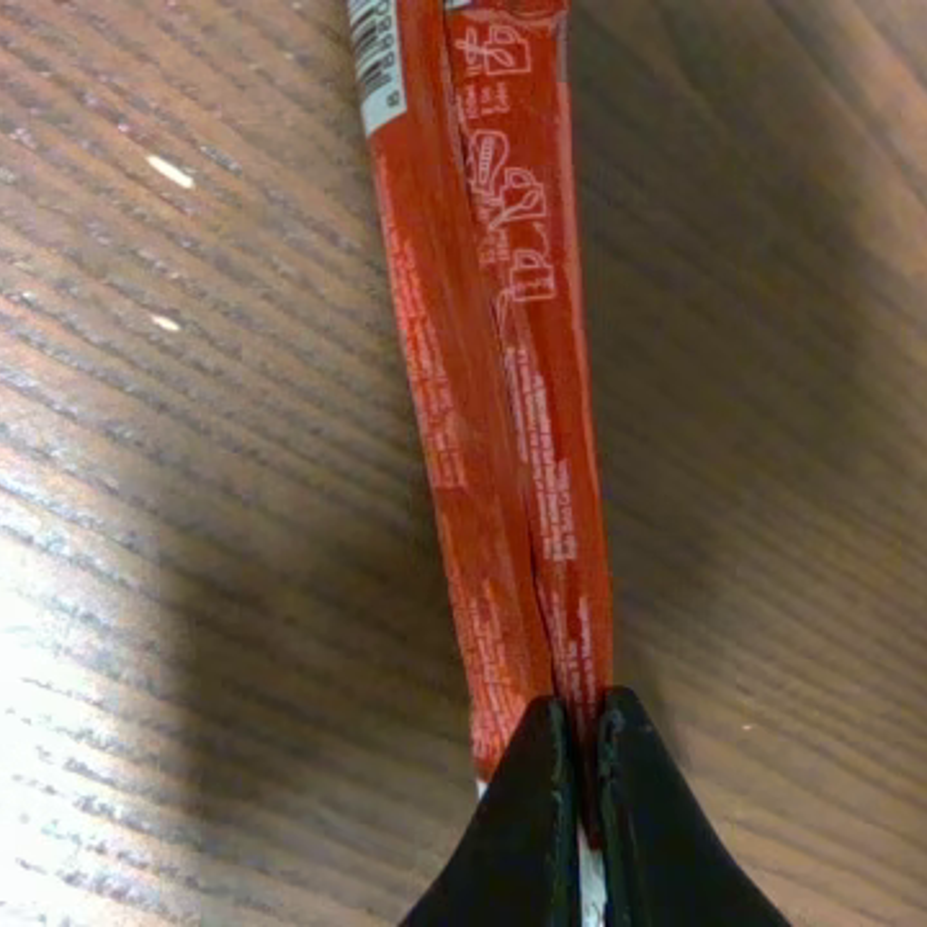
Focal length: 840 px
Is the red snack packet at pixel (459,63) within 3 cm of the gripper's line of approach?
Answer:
no
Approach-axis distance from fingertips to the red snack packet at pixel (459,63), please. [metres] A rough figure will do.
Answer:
Approx. 0.04 m.
